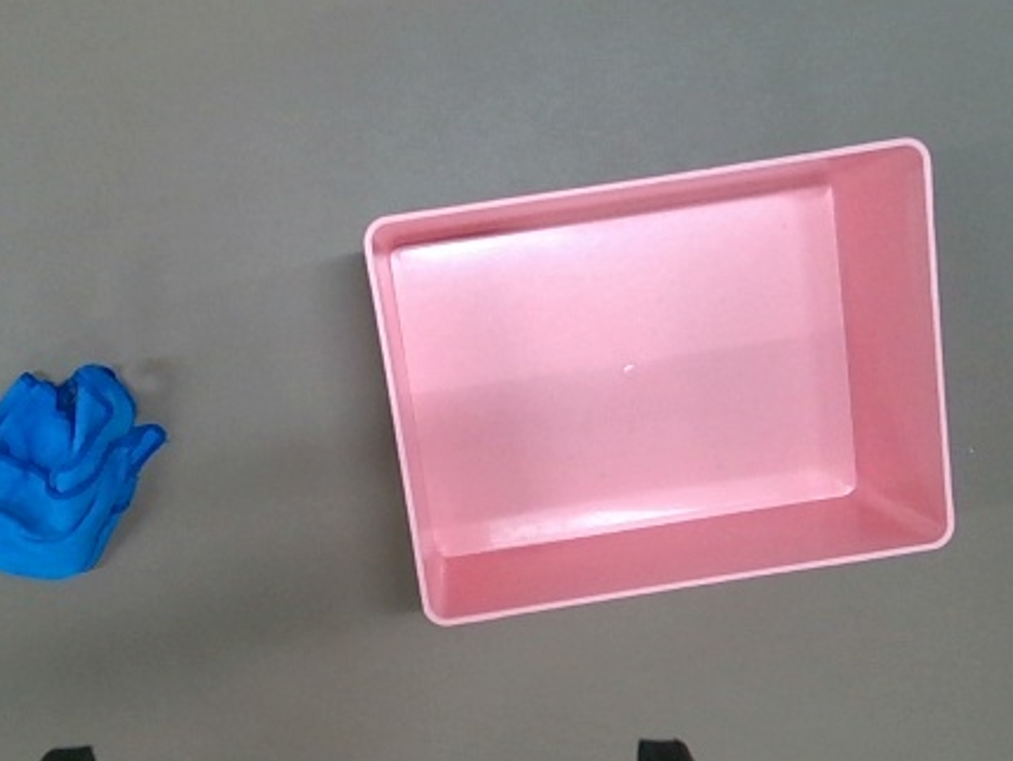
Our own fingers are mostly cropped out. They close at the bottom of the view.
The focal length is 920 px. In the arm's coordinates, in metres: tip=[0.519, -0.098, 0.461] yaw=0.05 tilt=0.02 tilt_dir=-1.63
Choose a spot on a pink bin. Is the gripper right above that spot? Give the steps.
Pink bin: pixel (663, 576)
Where the gripper would land: (406, 438)
Error right in the image ≈ 0.156 m
Error up in the image ≈ -0.088 m
Image right, in the arm's axes = (cos(yaw), sin(yaw)) = (cos(0.05), sin(0.05)) = (0.999, 0.050)
Image up, in the arm's axes = (-sin(yaw), cos(yaw)) = (-0.050, 0.999)
Move = error right * image right + error up * image up = 0.156 * (0.999, 0.050) + (-0.088) * (-0.050, 0.999) = (0.160, -0.080) m
Goal = tip + move = (0.519, -0.098) + (0.160, -0.080) = (0.679, -0.178) m
Length of the move = sqrt(0.160^2 + (-0.080)^2) = 0.179 m
Lined up (within 0.02 m)? 0.179 >= 0.02, so no
